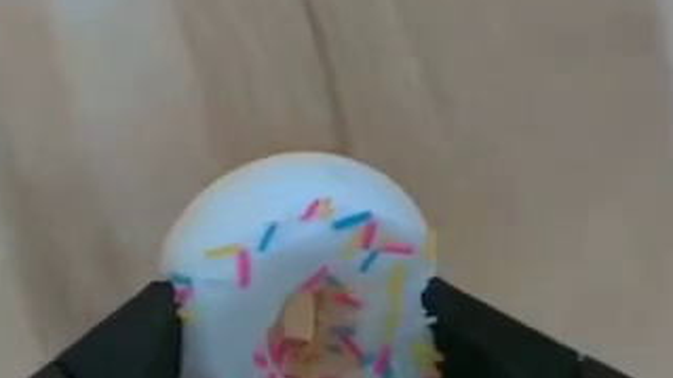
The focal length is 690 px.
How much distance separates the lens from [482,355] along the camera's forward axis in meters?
0.08

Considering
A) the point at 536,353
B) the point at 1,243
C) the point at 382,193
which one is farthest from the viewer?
the point at 1,243

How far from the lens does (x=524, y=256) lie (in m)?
0.15

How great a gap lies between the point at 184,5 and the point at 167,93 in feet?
0.06

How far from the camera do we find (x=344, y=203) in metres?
0.10

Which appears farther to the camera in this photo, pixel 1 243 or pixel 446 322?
pixel 1 243

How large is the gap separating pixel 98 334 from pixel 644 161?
11.8 cm

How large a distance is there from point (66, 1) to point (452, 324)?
9.2 cm

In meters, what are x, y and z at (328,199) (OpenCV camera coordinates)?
(-0.001, 0.001, 0.097)

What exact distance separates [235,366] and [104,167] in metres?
0.06

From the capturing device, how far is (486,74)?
0.14 m

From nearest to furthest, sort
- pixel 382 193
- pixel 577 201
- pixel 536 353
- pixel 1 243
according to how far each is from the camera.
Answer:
1. pixel 536 353
2. pixel 382 193
3. pixel 1 243
4. pixel 577 201

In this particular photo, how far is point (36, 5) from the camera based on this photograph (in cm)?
12.4

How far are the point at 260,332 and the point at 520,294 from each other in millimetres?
74

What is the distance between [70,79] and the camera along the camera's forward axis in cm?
12.7

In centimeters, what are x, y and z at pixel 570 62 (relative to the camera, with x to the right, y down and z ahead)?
(4.6, -2.5, 14.5)

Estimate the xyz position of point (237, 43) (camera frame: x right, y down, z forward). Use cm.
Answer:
(-2.0, -2.9, 13.2)

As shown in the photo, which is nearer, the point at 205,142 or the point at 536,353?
the point at 536,353

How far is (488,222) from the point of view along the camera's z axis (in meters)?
0.15

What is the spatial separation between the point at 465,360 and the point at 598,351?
0.264 ft

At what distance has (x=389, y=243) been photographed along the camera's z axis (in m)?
0.10

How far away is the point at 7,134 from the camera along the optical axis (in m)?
0.13
